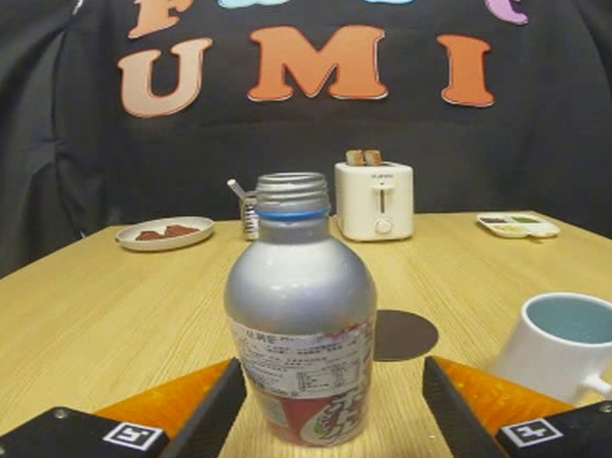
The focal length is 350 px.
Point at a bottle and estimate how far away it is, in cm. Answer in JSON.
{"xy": [301, 315], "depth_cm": 12.8}
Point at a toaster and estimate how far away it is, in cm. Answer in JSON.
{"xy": [373, 199], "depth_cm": 57.1}
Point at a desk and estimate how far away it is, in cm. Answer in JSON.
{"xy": [77, 326], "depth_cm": 30.2}
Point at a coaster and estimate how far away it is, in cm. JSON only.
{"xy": [401, 332], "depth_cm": 29.9}
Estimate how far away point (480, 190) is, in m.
0.812
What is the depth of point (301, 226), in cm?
13.3
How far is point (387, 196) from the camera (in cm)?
56.8
